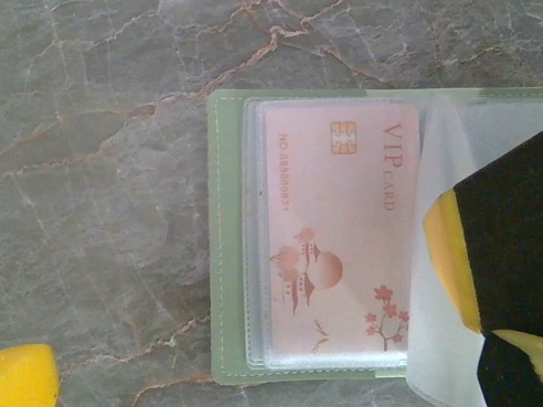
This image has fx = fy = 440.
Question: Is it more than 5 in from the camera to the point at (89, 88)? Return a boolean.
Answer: True

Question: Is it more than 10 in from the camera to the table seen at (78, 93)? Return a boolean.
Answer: False

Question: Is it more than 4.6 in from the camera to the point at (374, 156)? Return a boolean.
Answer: True

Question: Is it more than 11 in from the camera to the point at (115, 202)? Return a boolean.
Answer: False

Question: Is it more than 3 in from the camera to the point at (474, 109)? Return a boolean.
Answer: True

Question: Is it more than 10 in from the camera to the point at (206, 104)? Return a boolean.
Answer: False

